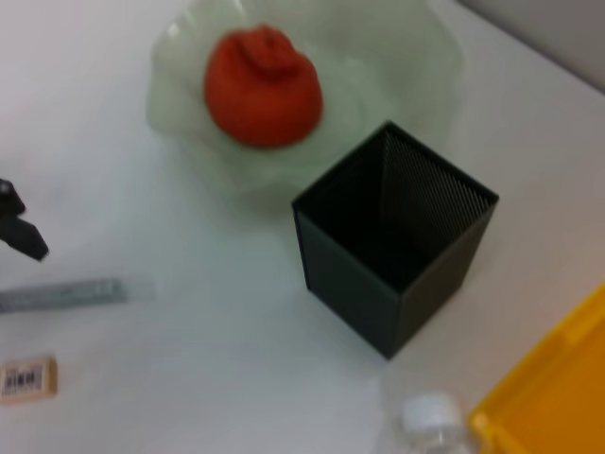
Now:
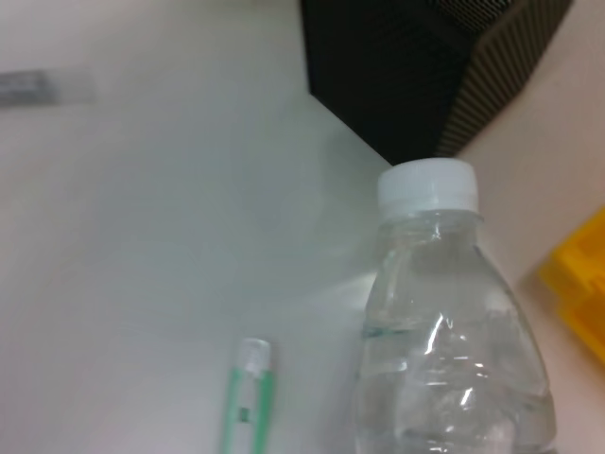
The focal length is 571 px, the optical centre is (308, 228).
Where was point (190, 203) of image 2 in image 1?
[221, 375]
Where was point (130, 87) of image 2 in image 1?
[179, 287]
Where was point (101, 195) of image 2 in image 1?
[157, 370]
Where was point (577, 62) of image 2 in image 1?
[498, 265]
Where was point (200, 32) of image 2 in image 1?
[229, 245]
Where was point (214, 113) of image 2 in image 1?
[239, 305]
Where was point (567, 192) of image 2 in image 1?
[496, 363]
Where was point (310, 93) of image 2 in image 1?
[307, 290]
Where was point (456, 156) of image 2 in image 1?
[414, 336]
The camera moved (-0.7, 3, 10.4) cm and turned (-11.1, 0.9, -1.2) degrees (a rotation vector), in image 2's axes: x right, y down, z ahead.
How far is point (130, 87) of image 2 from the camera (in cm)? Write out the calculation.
In image 1: (179, 287)
Lens distortion: small
Corrected for the turn = (179, 287) rotated by (11.1, -0.9, 1.2) degrees = (170, 173)
Parallax in y = 173 - 87 = 86 px
Pixels from centre = 173 - 228 = -55 px
Depth = (focal length * move down - pixels from centre * move ahead) / parallax = (571 * 3 - (-55) * 10.4) / 86 = (1713 - (-572)) / 86 = 2285 / 86 = 26.6 cm
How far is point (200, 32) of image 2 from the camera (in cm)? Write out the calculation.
In image 1: (229, 245)
Lens distortion: small
Corrected for the turn = (229, 245) rotated by (11.1, -0.9, 1.2) degrees = (220, 132)
Parallax in y = 132 - 32 = 100 px
Pixels from centre = 132 - 228 = -96 px
Depth = (focal length * move down - pixels from centre * move ahead) / parallax = (571 * 3 - (-96) * 10.4) / 100 = (1713 - (-998.4)) / 100 = 2711.4 / 100 = 27.1 cm
